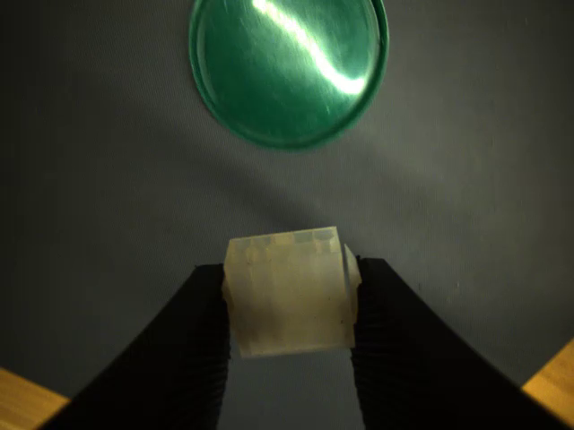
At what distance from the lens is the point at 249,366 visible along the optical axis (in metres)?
0.184

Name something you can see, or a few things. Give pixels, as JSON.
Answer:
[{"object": "empty lid", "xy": [287, 67]}, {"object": "white terminal", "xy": [287, 290]}]

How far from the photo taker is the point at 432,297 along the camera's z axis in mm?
195
